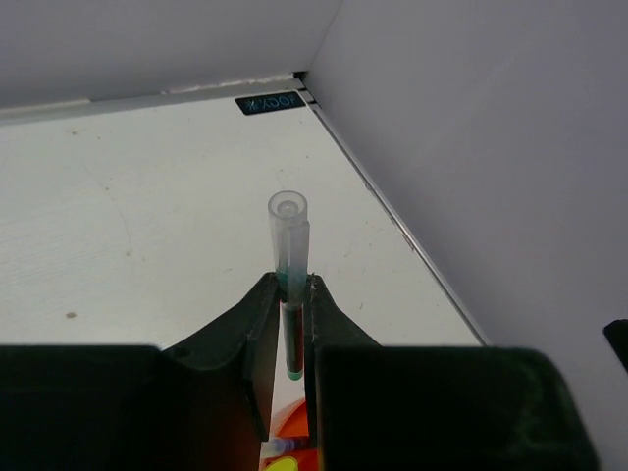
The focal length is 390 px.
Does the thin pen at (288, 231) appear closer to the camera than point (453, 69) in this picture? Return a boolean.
true

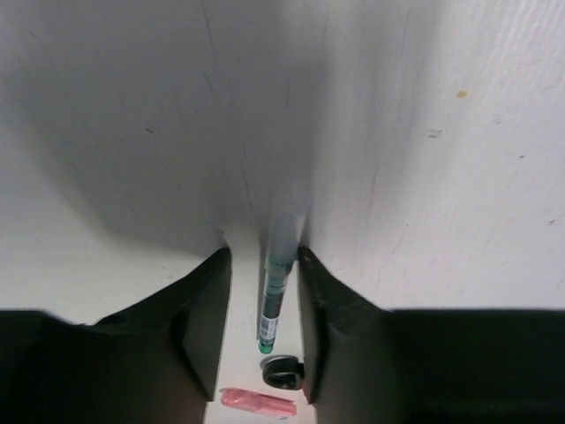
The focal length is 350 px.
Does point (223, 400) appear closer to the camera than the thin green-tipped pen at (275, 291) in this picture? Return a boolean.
false

